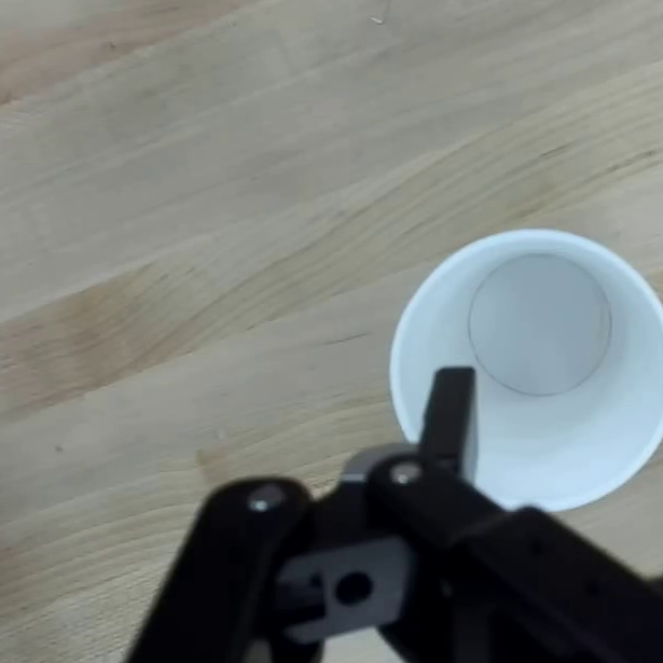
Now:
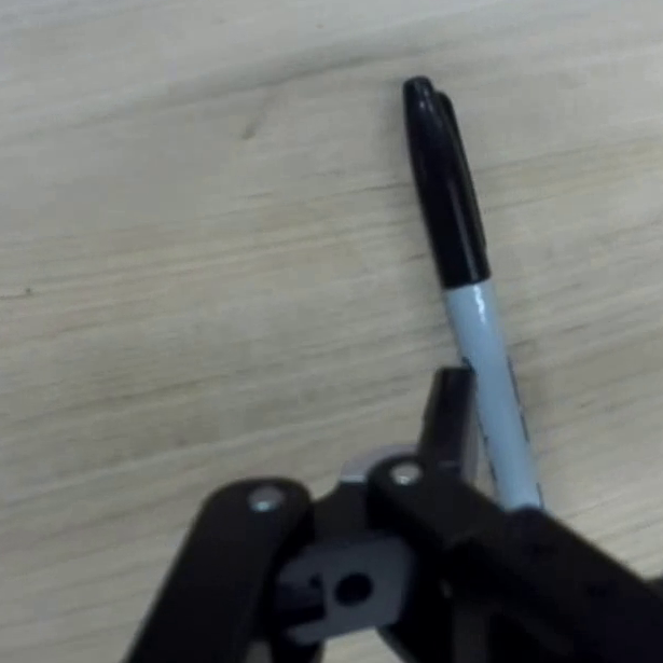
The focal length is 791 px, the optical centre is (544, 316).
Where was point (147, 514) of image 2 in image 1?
[532, 22]
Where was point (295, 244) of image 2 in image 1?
out of view
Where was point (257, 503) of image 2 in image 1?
on the gripper
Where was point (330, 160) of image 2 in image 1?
out of view
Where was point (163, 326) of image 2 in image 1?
out of view
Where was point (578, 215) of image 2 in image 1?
out of view
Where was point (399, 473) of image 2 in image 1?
on the gripper
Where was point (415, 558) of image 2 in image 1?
on the gripper
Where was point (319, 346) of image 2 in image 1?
out of view
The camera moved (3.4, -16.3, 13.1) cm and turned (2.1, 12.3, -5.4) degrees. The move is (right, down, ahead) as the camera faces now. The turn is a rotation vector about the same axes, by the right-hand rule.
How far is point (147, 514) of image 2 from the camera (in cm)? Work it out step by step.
Match in image 1: (532, 22)
Lens distortion: small
Without the rotation = (532, 22) rotated by (-2.1, -12.3, 5.4) degrees = (388, 40)
Shift in y = 40 − 514 = -474 px
Pixels from centre = 40 − 316 = -276 px
Depth = (focal length × move down − pixels from centre × move ahead) ÷ shift = (791 × (-16.3) − (-276) × 13.1) ÷ (-474) = (-12893.3 − (-3615.6)) ÷ (-474) = -9277.7 ÷ (-474) = 19.6 cm
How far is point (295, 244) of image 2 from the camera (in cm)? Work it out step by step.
Match in image 1: out of view, so can't triangulate
Depth by eye ≈ 19.5 cm
